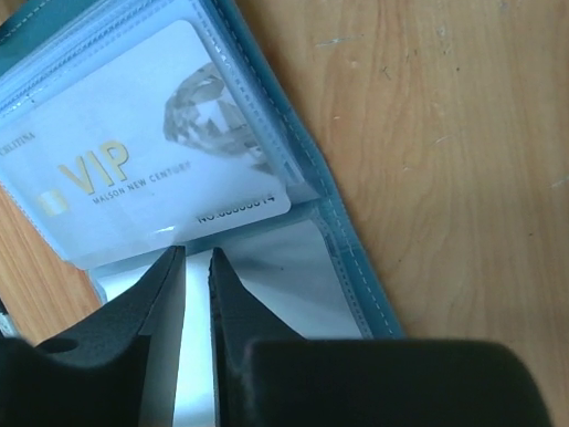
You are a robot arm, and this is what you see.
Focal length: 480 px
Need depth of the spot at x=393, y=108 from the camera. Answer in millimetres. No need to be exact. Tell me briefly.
119 mm or so.
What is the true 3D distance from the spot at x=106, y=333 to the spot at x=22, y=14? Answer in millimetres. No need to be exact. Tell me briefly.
Estimated: 97 mm.
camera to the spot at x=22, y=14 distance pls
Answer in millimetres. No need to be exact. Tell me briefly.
Maybe 121 mm.
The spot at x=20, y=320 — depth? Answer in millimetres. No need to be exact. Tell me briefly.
Approximately 210 mm.
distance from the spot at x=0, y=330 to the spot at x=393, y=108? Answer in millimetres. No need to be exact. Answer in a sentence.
It's about 214 mm.
